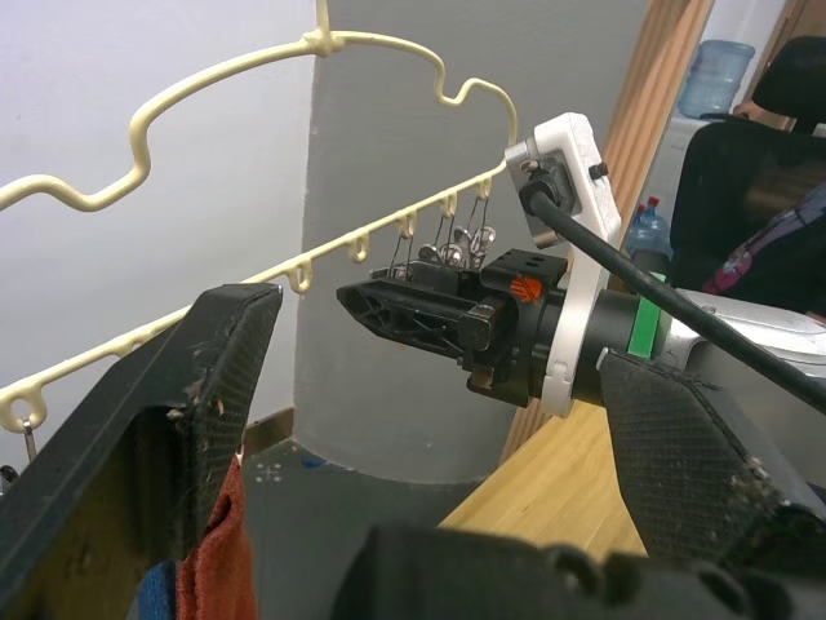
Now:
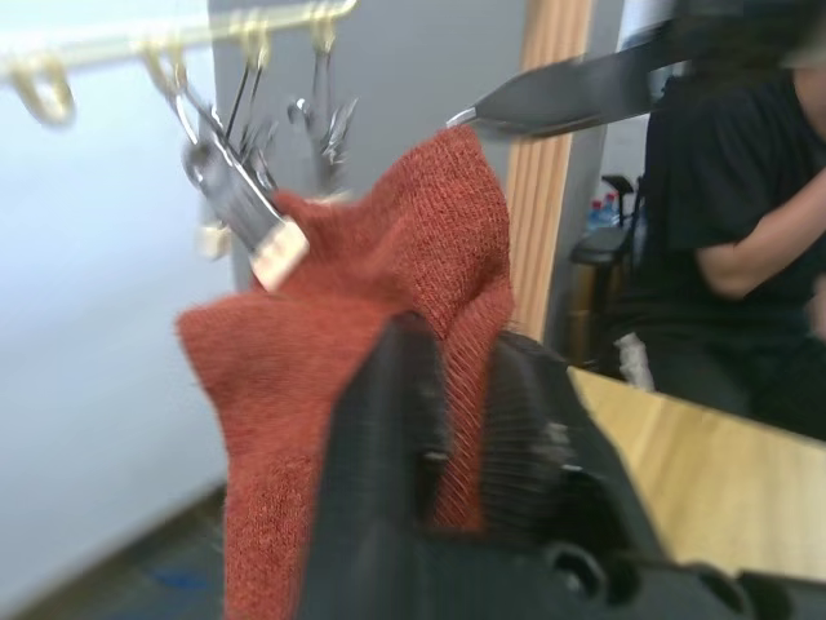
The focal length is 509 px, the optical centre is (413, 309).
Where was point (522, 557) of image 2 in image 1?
on the gripper
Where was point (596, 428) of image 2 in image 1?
on the gripper
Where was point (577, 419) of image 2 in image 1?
on the gripper
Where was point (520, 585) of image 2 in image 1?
on the gripper
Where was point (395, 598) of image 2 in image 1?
on the gripper
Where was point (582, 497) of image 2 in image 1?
on the gripper
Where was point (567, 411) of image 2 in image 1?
on the gripper
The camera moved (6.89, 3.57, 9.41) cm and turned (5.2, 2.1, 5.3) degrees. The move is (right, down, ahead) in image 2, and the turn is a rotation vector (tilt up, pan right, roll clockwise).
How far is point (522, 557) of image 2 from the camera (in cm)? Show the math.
Same point in image 1: it moves with the camera, so can't triangulate
Estimated depth ≈ 5.2 cm
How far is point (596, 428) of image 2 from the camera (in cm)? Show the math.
Same point in image 1: it moves with the camera, so can't triangulate
Estimated depth ≈ 7.2 cm
